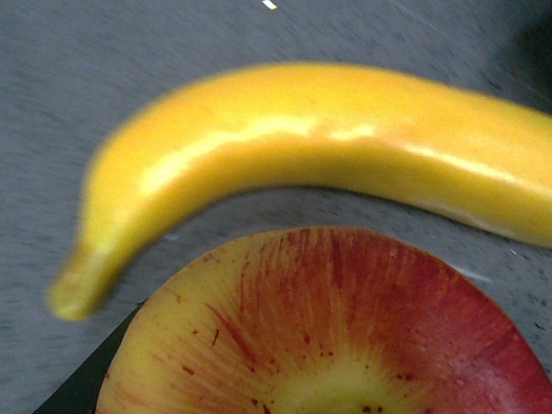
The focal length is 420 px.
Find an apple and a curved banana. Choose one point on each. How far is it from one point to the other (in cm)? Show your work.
Apple: at (299, 345), depth ≈ 5.7 cm
Curved banana: at (481, 160), depth ≈ 12.0 cm
Gap across the image ≈ 6.9 cm
Depth gap = 12.0 - 5.7 = 6.3 cm
Distance = √(gap across the image² + depth gap²) = √(6.9² + 6.3²) = 9.3 cm
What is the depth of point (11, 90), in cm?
19.5
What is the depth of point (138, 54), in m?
0.20
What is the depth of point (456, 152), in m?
0.12
